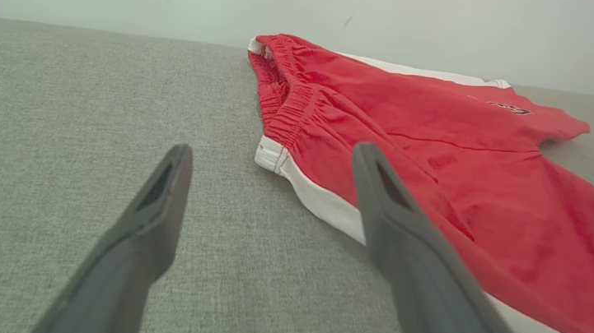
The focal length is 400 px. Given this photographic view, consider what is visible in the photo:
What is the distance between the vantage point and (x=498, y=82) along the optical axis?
1.619ft

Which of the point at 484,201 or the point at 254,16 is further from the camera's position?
the point at 254,16

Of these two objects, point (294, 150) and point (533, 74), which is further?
point (533, 74)

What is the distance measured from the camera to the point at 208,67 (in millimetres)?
344

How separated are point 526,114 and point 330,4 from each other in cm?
31.9

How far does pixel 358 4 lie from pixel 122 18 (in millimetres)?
334

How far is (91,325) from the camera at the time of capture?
0.06 metres

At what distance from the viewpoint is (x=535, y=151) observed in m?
0.33

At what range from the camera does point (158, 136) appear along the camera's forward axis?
0.25 meters

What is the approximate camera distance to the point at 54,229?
18.3cm

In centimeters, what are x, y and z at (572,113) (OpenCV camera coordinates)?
(31.5, -6.1, 46.7)

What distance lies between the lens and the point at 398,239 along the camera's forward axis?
0.262ft

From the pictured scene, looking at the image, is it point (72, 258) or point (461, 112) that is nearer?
point (72, 258)

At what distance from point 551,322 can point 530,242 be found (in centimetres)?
5.8

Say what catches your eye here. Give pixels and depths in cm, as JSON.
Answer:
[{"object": "garment", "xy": [481, 178], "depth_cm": 29.0}]

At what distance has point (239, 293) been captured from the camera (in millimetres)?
186

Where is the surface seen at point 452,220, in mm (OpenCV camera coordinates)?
(92, 32, 243)

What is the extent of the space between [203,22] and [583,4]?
1.992ft
